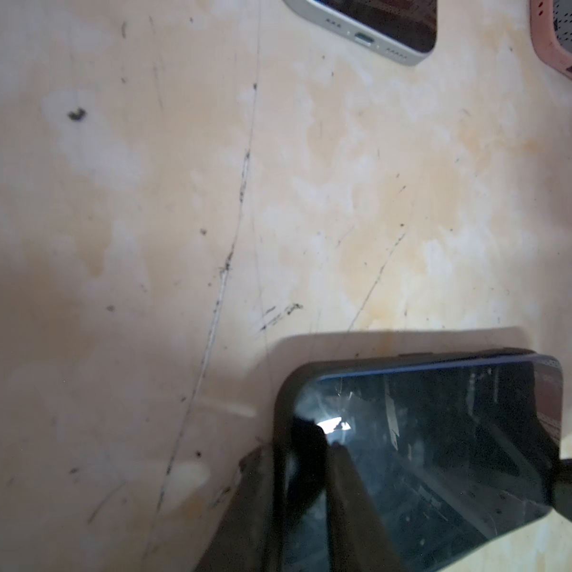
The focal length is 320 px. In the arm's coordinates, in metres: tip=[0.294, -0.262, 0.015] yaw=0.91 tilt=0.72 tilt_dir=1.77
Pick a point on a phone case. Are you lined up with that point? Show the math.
Phone case: at (567, 22)
Where the gripper would land if lowered vertically: (297, 469)
Error right in the picture ≈ 0.174 m
Error up in the picture ≈ 0.195 m
Picture right, in the arm's axes = (cos(yaw), sin(yaw)) = (cos(0.91), sin(0.91)) = (0.614, 0.790)
Picture up, in the arm's axes = (-sin(yaw), cos(yaw)) = (-0.790, 0.614)
Move = error right · picture right + error up · picture up = 0.174 · (0.614, 0.790) + 0.195 · (-0.790, 0.614) = (-0.047, 0.257) m
New position = tip + move = (0.294, -0.262) + (-0.047, 0.257) = (0.247, -0.005) m
Distance to move = √((-0.047)² + 0.257²) = 0.261 m
Lined up (within 0.02 m)? 0.261 ≥ 0.02, so no
